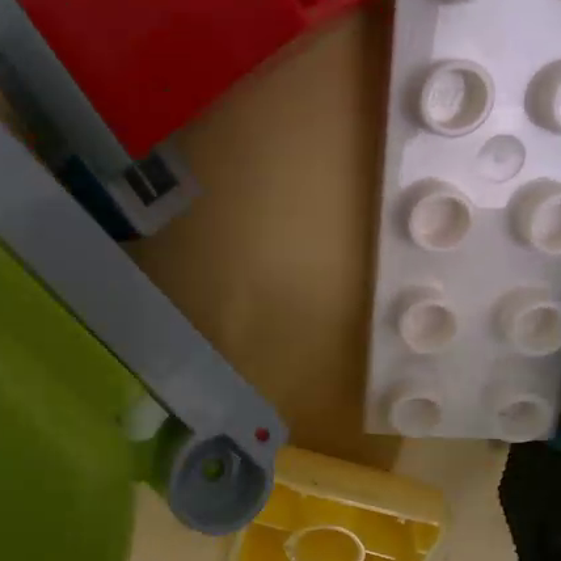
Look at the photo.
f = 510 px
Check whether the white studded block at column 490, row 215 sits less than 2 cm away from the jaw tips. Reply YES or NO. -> NO.
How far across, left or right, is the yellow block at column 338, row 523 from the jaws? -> Right 1.2 cm.
